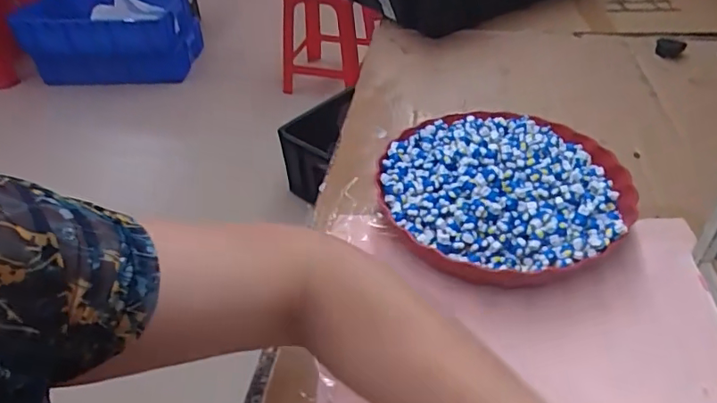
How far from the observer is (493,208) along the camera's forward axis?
1.576 ft

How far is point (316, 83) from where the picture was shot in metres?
2.449

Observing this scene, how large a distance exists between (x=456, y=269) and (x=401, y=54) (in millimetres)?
515

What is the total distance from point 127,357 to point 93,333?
0.074m

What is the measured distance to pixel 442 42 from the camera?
0.901 m

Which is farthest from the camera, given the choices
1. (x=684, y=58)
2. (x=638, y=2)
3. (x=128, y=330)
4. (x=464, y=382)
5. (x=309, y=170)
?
(x=309, y=170)

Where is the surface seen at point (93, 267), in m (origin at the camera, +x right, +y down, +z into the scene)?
(-0.117, 0.029, 0.234)

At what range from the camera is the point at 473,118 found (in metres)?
0.612

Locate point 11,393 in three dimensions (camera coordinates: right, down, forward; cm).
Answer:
(-13.2, 7.3, 20.2)

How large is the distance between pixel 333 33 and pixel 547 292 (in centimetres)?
236.7

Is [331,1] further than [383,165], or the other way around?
[331,1]

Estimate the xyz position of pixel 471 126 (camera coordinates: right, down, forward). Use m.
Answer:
(0.125, -0.083, 0.591)

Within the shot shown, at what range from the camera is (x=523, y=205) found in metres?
0.485

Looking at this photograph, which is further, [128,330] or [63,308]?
[128,330]

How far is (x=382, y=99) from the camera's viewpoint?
0.770 meters

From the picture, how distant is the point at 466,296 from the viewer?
0.470 meters

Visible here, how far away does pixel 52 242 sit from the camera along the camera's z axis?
219mm

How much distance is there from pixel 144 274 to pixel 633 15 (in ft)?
3.509

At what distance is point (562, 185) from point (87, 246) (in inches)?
16.07

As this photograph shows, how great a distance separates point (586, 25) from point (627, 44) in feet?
0.293

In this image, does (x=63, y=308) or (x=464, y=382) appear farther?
(x=464, y=382)

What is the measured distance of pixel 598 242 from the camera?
0.462 metres

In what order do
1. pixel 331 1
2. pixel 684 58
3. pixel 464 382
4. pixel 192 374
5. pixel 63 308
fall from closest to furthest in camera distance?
pixel 63 308 → pixel 464 382 → pixel 192 374 → pixel 684 58 → pixel 331 1
